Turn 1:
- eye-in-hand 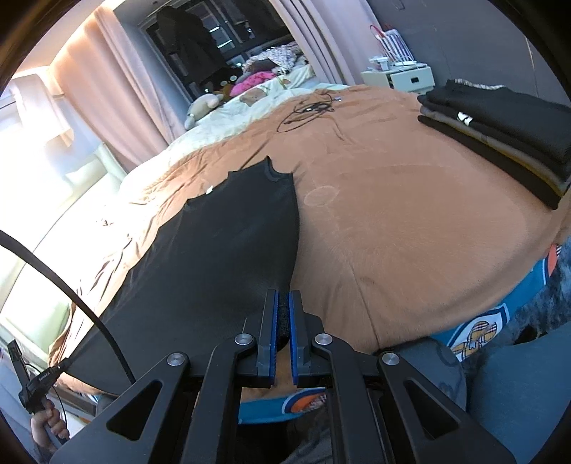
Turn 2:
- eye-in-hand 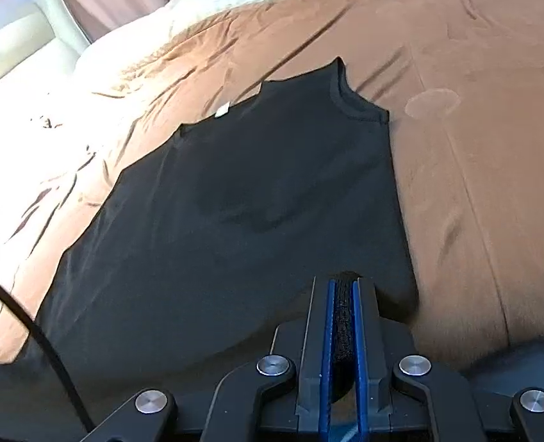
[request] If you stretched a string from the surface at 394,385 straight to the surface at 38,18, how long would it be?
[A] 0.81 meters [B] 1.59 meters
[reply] [B] 1.59 meters
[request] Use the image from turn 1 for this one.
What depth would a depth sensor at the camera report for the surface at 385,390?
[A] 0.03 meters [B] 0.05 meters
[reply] [B] 0.05 meters
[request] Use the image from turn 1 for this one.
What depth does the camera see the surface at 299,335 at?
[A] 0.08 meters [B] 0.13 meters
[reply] [A] 0.08 meters
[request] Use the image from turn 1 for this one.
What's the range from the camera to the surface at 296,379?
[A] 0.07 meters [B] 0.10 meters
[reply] [A] 0.07 meters
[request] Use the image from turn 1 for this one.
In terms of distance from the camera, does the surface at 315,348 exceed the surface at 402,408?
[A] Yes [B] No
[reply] [A] Yes
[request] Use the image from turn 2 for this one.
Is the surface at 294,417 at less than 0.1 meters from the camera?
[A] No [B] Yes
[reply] [B] Yes
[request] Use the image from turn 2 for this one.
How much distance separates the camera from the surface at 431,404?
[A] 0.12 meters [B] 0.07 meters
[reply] [B] 0.07 meters
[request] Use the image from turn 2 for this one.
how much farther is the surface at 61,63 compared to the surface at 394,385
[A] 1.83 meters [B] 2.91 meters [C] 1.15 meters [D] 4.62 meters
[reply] [C] 1.15 meters
